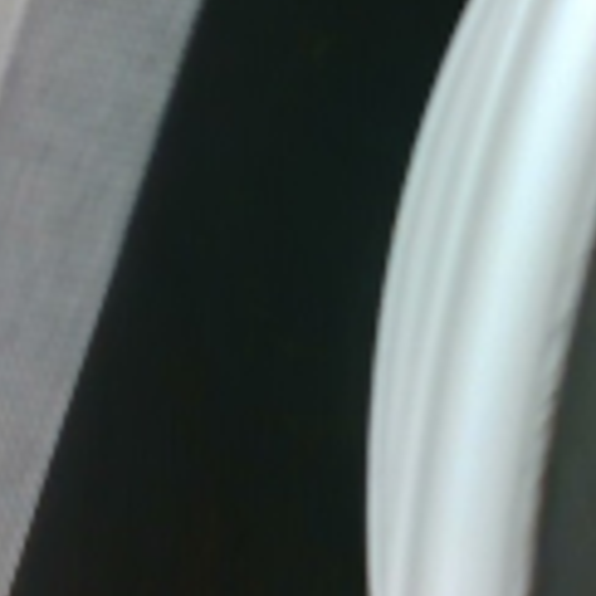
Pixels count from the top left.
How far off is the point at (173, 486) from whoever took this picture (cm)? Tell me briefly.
Its depth is about 33.8 cm.
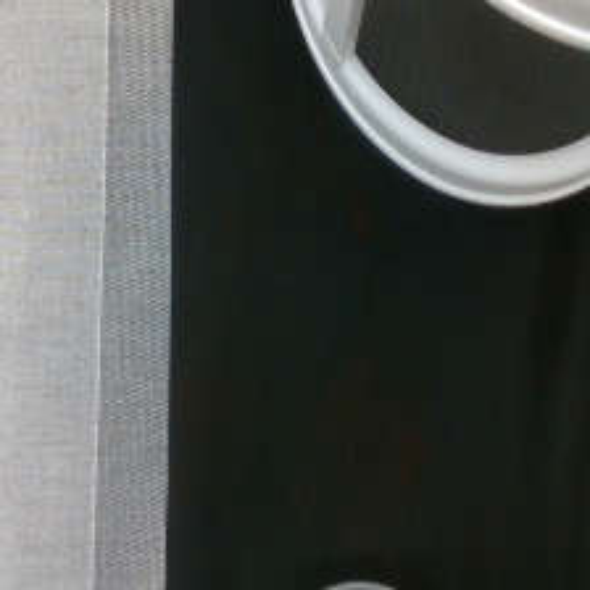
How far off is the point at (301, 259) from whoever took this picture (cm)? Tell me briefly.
Its depth is about 41.7 cm.
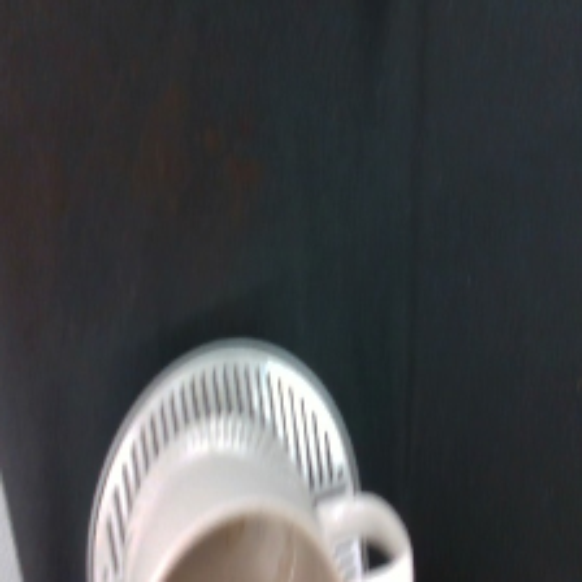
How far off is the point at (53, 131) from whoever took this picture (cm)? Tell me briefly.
Its depth is about 33.5 cm.
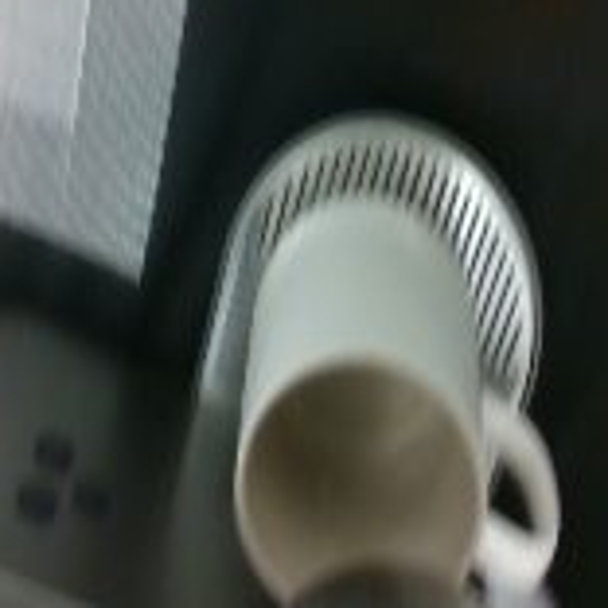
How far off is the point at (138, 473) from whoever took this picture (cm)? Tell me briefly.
Its depth is about 42.0 cm.
